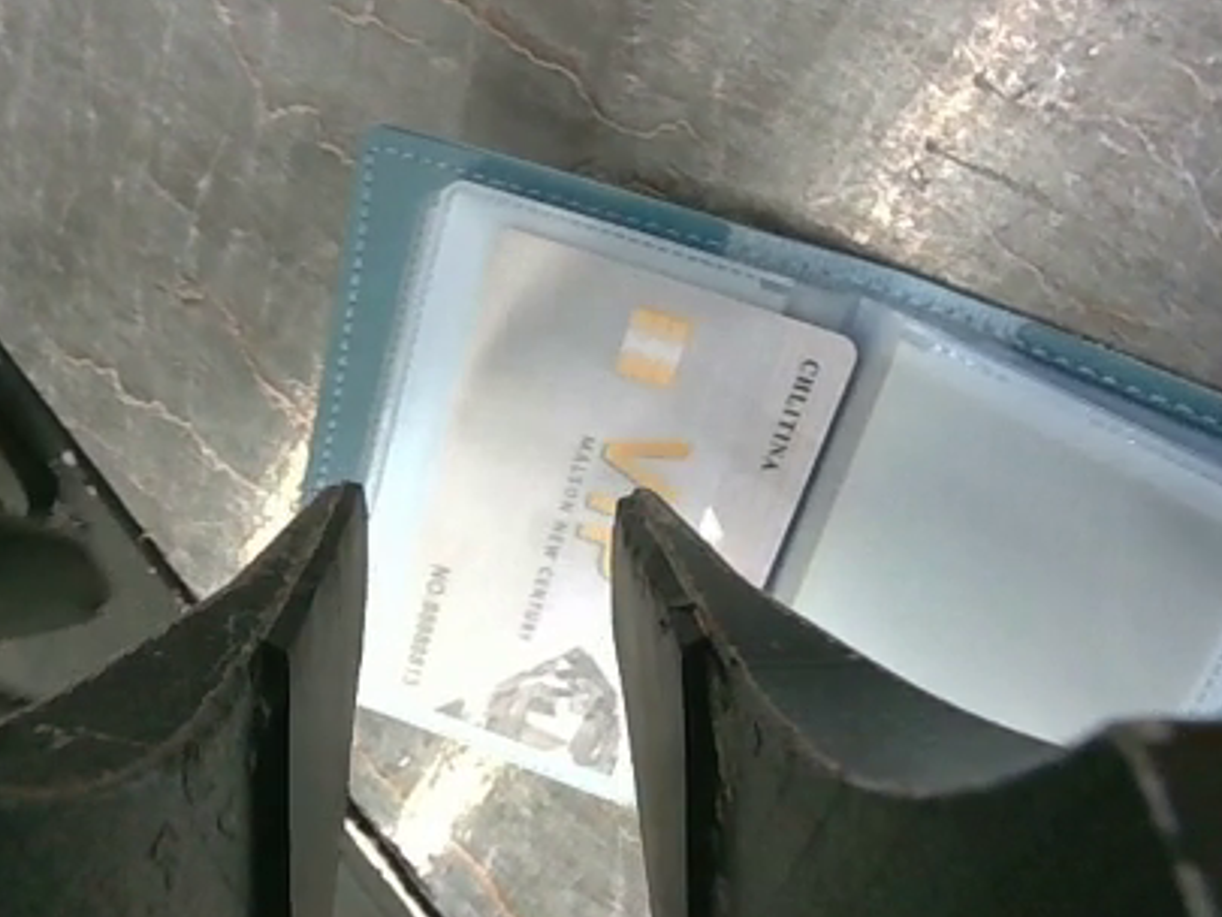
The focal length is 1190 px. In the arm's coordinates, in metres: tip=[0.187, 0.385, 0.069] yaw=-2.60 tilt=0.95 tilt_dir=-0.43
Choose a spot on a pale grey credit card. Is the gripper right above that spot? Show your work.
Pale grey credit card: at (595, 478)
Spot straight below the gripper: (639, 461)
Offset right in the image ≈ -0.008 m
Offset up in the image ≈ -0.003 m
Image right, in the arm's axes = (cos(yaw), sin(yaw)) = (cos(-2.60), sin(-2.60)) = (-0.857, -0.516)
Image up, in the arm's axes = (-sin(yaw), cos(yaw)) = (0.516, -0.857)
Move = offset right × image right + offset up × image up = -0.008 × (-0.857, -0.516) + (-0.003) × (0.516, -0.857) = (0.005, 0.007) m
Goal = tip + move = (0.187, 0.385) + (0.005, 0.007) = (0.192, 0.392) m
Length of the move = √(0.005² + 0.007²) = 0.009 m
Lined up (within 0.02 m)? 0.009 < 0.02, so yes
